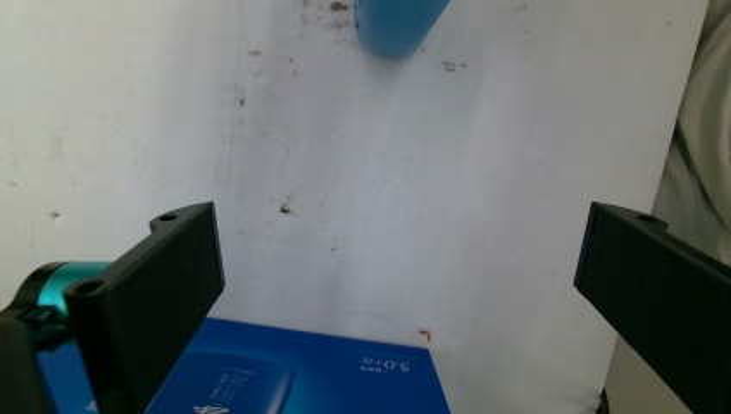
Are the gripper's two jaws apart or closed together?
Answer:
The two jaws are wide apart.
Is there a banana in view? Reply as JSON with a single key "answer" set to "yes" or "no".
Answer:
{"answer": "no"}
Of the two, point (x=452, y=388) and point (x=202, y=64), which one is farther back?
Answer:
point (x=452, y=388)
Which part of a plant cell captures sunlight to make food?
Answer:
The chloroplast
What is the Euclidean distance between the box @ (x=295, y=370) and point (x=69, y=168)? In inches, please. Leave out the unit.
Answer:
7.8
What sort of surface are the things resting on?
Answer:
A white surface with dark marks
